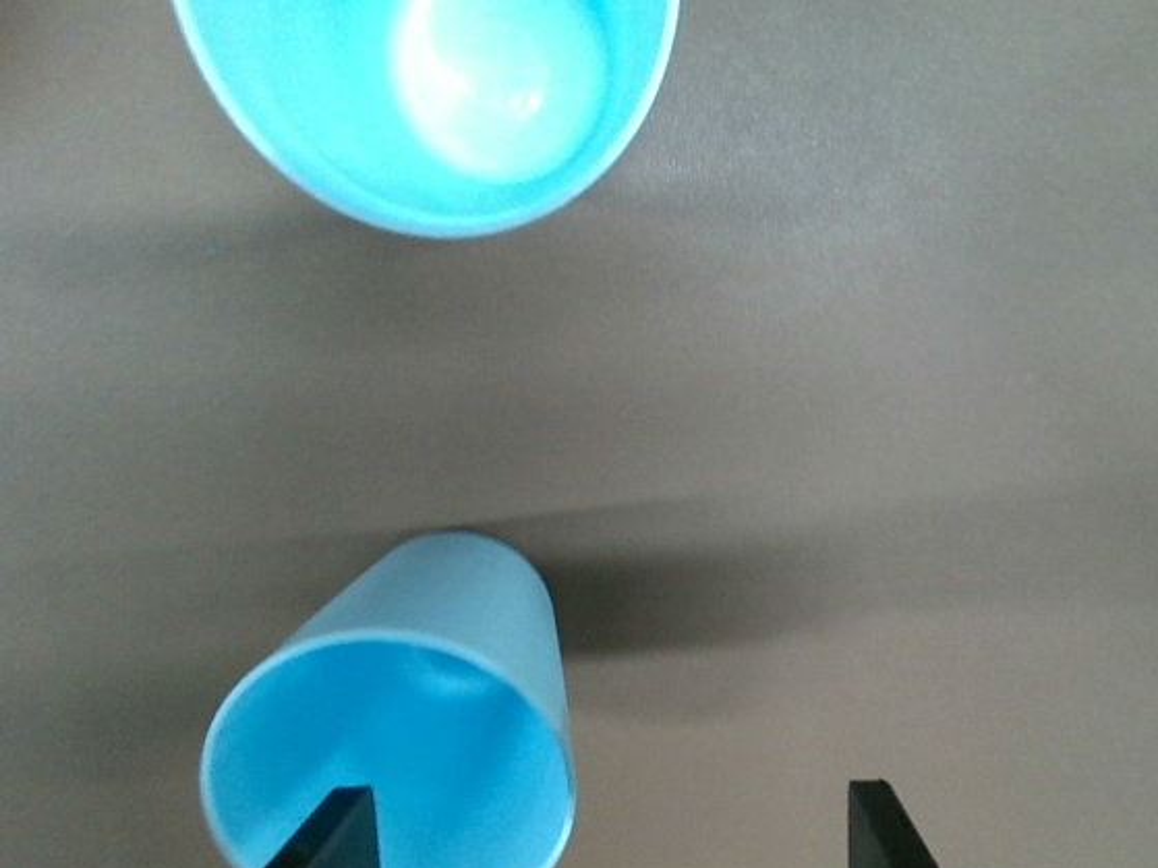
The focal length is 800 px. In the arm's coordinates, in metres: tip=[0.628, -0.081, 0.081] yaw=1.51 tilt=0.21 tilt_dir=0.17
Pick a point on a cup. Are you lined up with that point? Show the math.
Cup: pixel (440, 119)
Spot straight below the gripper: (615, 609)
Gap right in the picture ≈ -0.040 m
Gap up in the picture ≈ 0.137 m
Picture right, in the arm's axes = (cos(yaw), sin(yaw)) = (cos(1.51), sin(1.51)) = (0.061, 0.998)
Picture up, in the arm's axes = (-sin(yaw), cos(yaw)) = (-0.998, 0.061)
Move = gap right · picture right + gap up · picture up = -0.040 · (0.061, 0.998) + 0.137 · (-0.998, 0.061) = (-0.139, -0.032) m
Target = tip + move = (0.628, -0.081) + (-0.139, -0.032) = (0.489, -0.113) m
Distance to move = √((-0.139)² + (-0.032)²) = 0.143 m
Lined up (within 0.02 m)? 0.143 ≥ 0.02, so no
